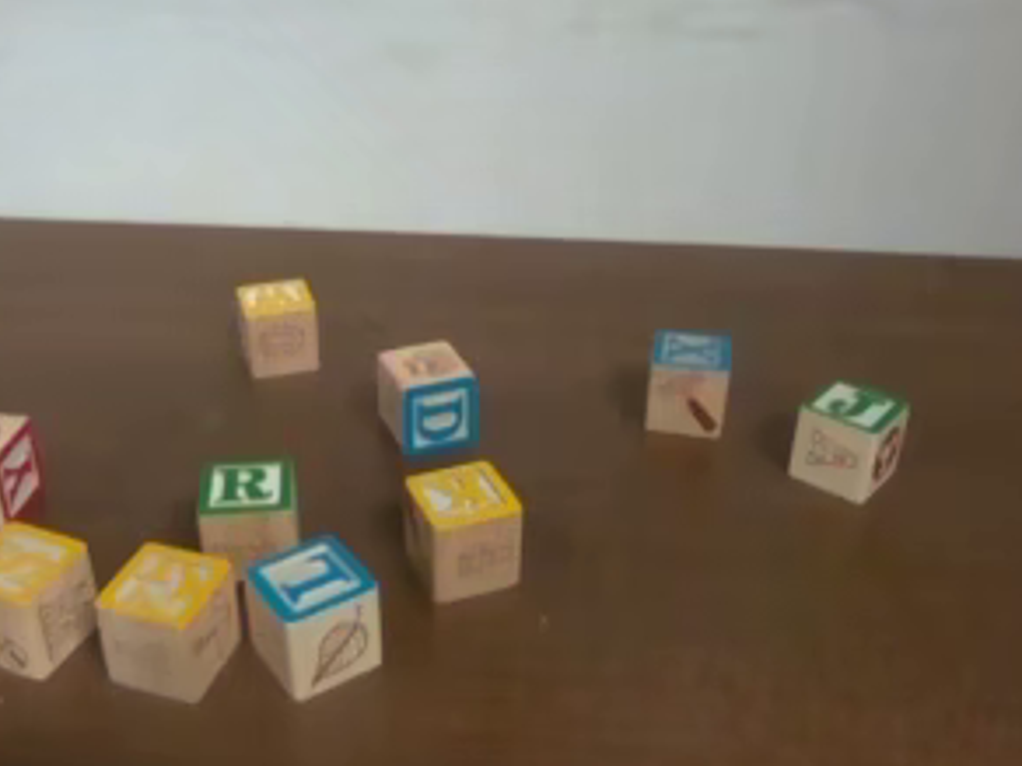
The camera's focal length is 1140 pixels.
The z-distance from the camera to the wooden letter block at pixel 166,599 is 33 centimeters.
The width of the wooden letter block at pixel 166,599 is 4 centimeters.
